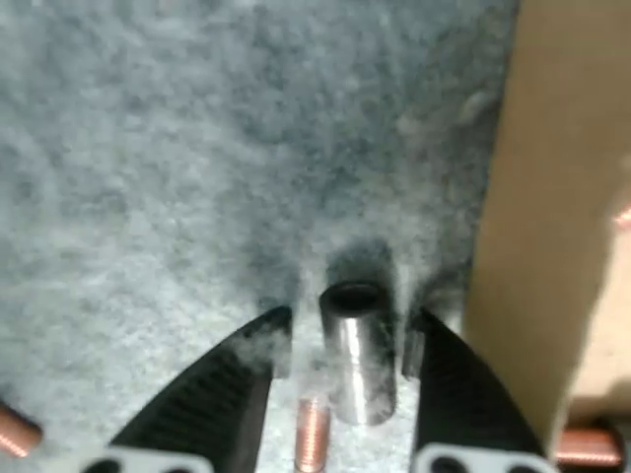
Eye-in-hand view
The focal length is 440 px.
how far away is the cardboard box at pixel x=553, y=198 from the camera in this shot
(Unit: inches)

3.0 in

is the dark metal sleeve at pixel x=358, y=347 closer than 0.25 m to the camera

yes

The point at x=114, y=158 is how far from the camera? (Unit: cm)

9.5 cm

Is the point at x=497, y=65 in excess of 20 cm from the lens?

no

